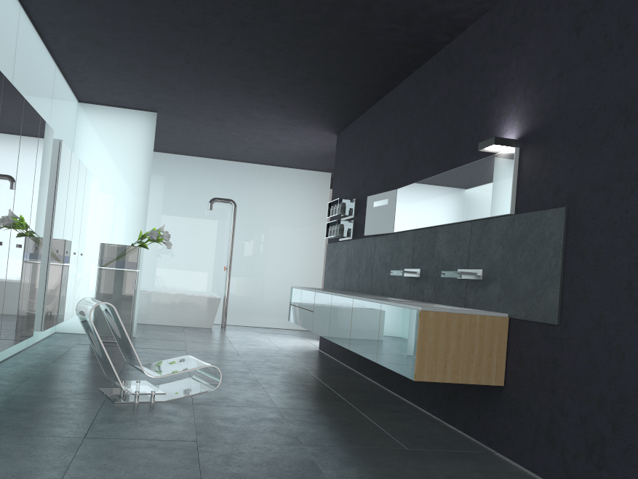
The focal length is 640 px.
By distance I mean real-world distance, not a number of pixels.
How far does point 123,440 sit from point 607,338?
321 cm

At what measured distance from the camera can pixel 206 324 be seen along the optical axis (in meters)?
13.4

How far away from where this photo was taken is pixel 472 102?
240 inches

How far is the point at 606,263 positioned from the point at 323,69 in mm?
4871

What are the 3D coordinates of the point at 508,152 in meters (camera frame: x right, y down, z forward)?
(1.52, -0.70, 5.23)

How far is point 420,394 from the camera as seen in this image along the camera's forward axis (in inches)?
259

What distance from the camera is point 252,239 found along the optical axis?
14.9 metres

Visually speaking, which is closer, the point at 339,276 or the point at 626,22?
the point at 626,22

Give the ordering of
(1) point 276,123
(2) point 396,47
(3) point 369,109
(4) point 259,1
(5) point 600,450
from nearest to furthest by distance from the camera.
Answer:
(5) point 600,450
(4) point 259,1
(2) point 396,47
(3) point 369,109
(1) point 276,123

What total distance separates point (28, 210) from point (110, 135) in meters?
4.83

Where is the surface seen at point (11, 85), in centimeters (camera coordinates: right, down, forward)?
(-246, -123, 513)

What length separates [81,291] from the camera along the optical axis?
10417 millimetres

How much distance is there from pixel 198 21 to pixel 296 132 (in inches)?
190

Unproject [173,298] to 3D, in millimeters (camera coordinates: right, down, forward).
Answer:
(-3024, 1232, 13316)

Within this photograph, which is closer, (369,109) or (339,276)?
(369,109)

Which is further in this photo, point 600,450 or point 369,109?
point 369,109

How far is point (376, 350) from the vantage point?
5767 mm

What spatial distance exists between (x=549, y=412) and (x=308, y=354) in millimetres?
6247

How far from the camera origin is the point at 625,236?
383 cm

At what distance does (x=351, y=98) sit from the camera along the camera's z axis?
9.11m

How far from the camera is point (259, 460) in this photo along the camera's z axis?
13.8 feet

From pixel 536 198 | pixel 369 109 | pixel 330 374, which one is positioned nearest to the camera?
pixel 536 198

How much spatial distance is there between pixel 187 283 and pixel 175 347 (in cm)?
489
